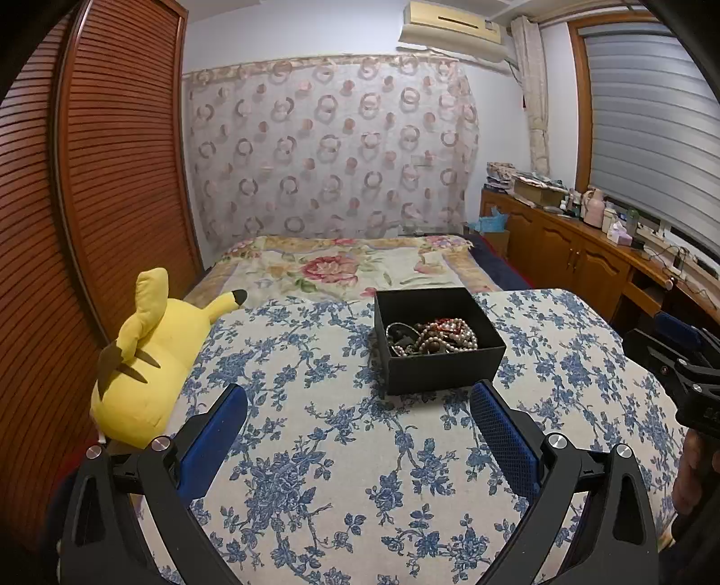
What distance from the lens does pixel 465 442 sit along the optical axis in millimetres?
230

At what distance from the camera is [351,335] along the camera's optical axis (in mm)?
375

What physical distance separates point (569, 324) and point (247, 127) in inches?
87.33

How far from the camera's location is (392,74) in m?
1.548

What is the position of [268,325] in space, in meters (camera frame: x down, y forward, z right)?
(0.028, 0.398, -0.136)

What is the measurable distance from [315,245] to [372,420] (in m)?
1.291

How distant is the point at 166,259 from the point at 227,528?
1083mm

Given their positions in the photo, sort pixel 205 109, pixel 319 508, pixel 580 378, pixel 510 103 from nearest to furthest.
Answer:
pixel 319 508, pixel 580 378, pixel 205 109, pixel 510 103

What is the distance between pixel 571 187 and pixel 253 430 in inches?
91.48

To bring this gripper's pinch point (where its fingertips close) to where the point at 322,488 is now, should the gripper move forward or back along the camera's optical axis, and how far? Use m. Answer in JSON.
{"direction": "forward", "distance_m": 0.067}

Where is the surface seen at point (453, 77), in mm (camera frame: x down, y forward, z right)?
(-1824, 1547, 744)

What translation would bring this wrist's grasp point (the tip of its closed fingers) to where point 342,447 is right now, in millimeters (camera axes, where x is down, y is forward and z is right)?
(96, 103, -16)

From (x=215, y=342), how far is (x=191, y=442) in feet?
1.100

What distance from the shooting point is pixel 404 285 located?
108.7cm

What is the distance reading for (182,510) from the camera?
39 millimetres

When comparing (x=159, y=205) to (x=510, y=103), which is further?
(x=510, y=103)

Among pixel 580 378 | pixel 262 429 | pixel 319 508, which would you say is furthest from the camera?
pixel 580 378

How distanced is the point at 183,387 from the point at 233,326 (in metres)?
0.133

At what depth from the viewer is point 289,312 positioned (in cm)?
42.2

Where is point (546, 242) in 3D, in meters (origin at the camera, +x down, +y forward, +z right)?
(-0.403, 1.437, 1.183)

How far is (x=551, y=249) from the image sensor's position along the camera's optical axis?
1.402 metres

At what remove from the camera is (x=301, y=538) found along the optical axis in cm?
15.7

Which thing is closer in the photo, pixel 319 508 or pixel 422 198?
pixel 319 508

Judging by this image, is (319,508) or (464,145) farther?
(464,145)

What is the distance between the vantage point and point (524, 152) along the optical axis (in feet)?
6.099

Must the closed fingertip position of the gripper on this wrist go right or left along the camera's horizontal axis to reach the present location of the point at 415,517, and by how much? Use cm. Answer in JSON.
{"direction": "right", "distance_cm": 4.5}

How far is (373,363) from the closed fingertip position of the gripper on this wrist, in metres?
0.201
